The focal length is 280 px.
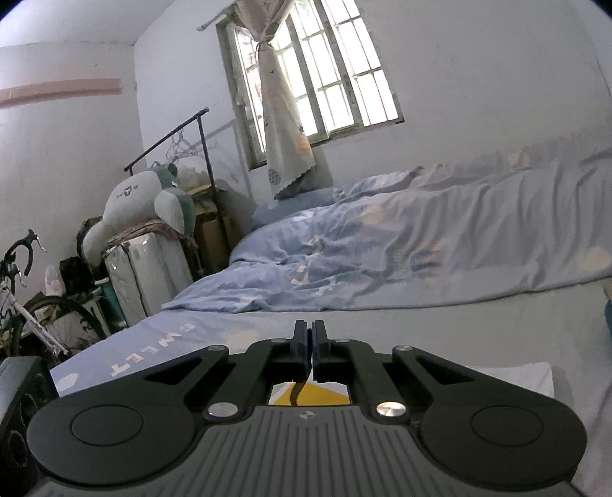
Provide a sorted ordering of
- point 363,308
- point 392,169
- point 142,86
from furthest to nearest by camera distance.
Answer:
point 142,86 > point 392,169 > point 363,308

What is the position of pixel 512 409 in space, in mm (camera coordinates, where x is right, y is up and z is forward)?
(48, -35, 47)

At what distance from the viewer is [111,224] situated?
4.297ft

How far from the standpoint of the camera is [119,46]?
5.849 ft

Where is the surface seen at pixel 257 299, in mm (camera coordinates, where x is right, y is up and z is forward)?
(-132, -112, 771)

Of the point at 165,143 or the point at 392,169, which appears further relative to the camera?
the point at 165,143

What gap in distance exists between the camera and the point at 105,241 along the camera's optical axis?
129.7cm

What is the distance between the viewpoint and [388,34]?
1047mm

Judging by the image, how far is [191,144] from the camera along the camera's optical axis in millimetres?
1706

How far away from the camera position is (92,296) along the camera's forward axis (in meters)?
1.397

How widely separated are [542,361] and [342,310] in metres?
0.440

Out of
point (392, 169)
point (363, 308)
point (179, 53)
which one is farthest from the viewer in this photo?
point (179, 53)

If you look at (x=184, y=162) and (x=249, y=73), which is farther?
(x=184, y=162)

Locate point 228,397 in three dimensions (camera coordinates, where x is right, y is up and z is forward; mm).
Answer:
(-18, -33, 61)

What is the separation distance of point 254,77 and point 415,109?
1.059m

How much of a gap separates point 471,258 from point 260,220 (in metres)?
1.137

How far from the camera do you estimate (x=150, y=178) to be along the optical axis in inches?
53.73

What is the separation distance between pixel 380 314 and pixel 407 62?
1202mm

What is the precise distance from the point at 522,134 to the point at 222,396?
140.4 cm

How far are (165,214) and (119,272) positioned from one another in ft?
1.284

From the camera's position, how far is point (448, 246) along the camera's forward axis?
70.0 centimetres

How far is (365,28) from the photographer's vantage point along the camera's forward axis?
1.178 meters

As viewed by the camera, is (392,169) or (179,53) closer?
(392,169)
